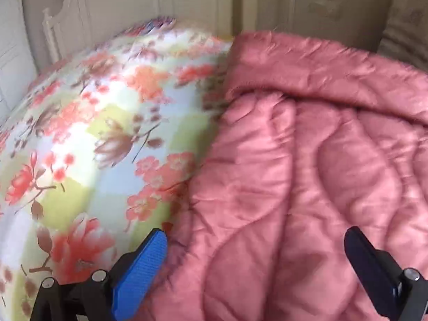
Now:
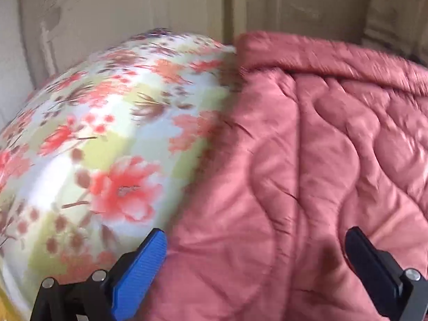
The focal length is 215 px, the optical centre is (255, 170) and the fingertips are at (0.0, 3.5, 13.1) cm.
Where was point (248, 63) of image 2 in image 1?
[237, 85]
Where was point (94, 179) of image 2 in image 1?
[54, 243]
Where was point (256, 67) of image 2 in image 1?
[247, 90]
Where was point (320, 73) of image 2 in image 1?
[329, 100]
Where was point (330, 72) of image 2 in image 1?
[342, 100]
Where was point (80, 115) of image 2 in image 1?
[41, 153]
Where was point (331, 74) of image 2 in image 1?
[342, 102]
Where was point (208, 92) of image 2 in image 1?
[184, 120]
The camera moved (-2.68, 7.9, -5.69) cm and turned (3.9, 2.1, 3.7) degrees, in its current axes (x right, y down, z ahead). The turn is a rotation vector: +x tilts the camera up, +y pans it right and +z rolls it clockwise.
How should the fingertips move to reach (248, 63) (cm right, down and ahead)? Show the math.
In image 1: (237, 85)
Lens distortion: too large to triangulate
Depth by eye ≈ 28.6 cm
Right of the camera ≈ -0.9 cm
Down from the camera ≈ -15.5 cm
Offset = (right, down, depth) - fingertips = (-0.9, -15.5, 28.6) - (0.0, 3.5, 13.1) = (-0.9, -19.0, 15.5) cm
Between the fingers? no
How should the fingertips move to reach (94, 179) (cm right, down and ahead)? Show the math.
In image 1: (54, 243)
Lens distortion: too large to triangulate
Depth by eye ≈ 16.9 cm
Right of the camera ≈ -15.8 cm
Down from the camera ≈ 0.9 cm
Offset = (right, down, depth) - fingertips = (-15.8, 0.9, 16.9) - (0.0, 3.5, 13.1) = (-15.8, -2.6, 3.8) cm
Between the fingers? no
